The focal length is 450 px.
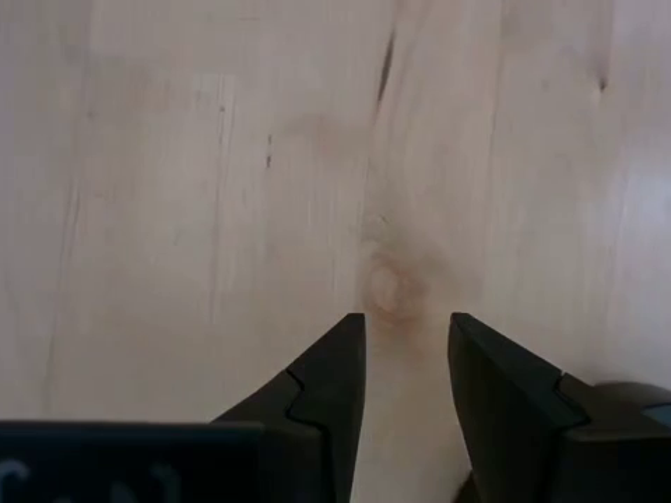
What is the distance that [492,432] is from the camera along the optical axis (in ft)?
0.25

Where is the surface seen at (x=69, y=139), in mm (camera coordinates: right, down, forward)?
(-85, -36, 147)

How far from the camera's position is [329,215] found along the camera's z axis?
6.27 inches

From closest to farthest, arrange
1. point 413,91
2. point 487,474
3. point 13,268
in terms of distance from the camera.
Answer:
1. point 487,474
2. point 13,268
3. point 413,91

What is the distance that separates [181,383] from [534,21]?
0.19 m

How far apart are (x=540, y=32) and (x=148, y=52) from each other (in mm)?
145

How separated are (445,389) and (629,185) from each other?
11.2cm

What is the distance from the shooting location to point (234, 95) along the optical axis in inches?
6.11

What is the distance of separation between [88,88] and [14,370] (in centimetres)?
9.2

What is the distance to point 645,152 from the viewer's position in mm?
181

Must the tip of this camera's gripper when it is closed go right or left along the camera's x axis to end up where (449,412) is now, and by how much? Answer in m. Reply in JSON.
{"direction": "right", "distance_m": 0.028}

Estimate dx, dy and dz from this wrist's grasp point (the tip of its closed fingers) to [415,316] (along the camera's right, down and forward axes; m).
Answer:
(0.015, 0.003, 0.055)

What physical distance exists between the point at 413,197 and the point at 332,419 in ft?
0.36

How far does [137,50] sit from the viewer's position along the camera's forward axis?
151mm

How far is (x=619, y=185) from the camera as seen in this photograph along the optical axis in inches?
7.03

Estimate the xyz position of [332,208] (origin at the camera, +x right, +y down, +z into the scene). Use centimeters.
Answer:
(-0.1, -1.5, 16.0)

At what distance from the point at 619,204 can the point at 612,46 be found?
0.212ft

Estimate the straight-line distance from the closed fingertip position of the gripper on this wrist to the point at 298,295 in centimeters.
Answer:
5.6

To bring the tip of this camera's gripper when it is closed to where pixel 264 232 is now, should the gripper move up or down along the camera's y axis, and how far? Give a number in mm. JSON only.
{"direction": "up", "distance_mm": 27}

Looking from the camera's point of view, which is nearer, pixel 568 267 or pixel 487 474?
pixel 487 474

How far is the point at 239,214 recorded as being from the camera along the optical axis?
0.507 ft

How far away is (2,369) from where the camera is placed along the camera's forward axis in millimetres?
142

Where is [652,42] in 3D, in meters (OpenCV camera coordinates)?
(0.132, -0.087, 0.182)

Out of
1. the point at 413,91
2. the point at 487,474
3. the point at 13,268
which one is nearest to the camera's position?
the point at 487,474

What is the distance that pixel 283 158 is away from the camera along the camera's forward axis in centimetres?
15.7

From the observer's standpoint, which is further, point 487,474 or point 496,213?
point 496,213

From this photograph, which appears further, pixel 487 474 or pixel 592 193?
pixel 592 193
